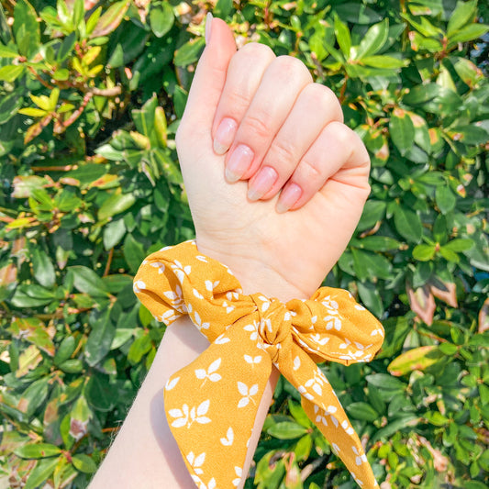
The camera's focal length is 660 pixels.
Measure the bow knot near <272, 325> for me, longest side. Tell me briefly.
The real-world length of the bow knot near <272, 325> comes to approximately 0.027 m.
